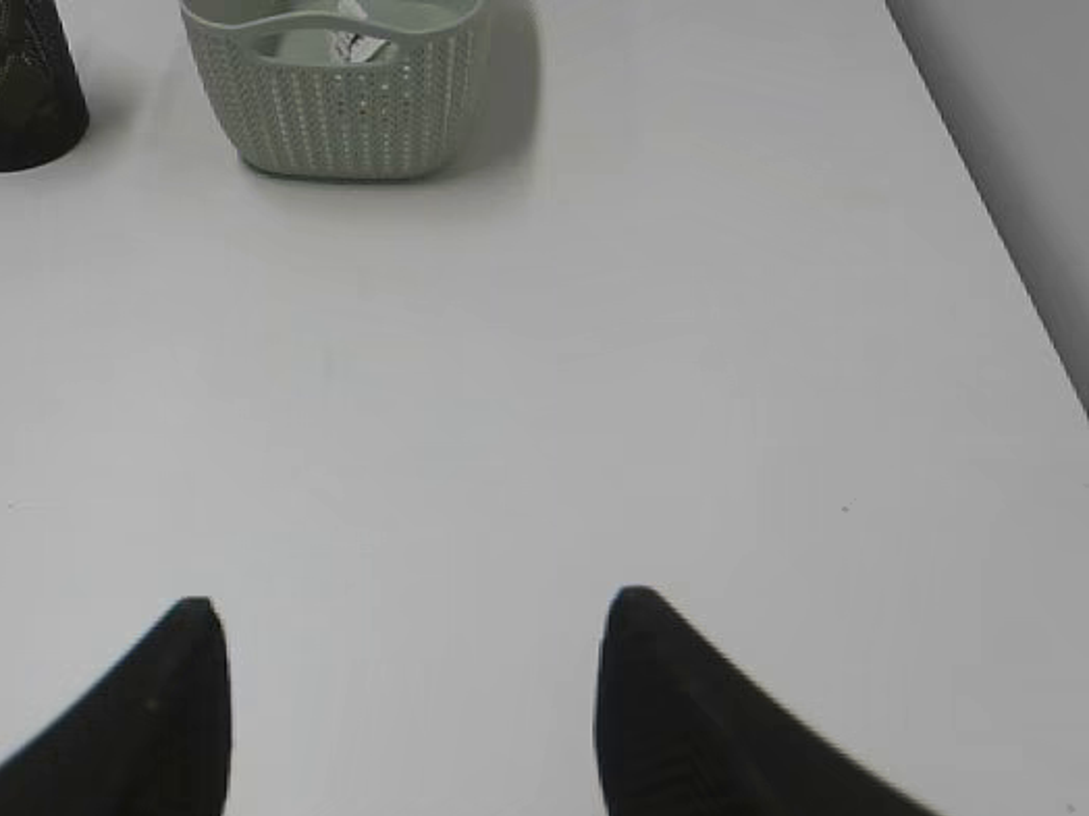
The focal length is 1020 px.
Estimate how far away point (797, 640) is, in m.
0.36
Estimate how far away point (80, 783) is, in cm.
8.0
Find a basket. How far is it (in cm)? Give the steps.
Location: (302, 113)
Edge pixels: (206, 90), (483, 90)
Size in pixels = 483 - 206 = 277 px
Actual size ≈ 13.4 cm
Distance from the camera = focal length * actual size / size in pixels = 1020 * 13.4 / 277 = 49.3 cm
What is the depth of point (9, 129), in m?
0.52
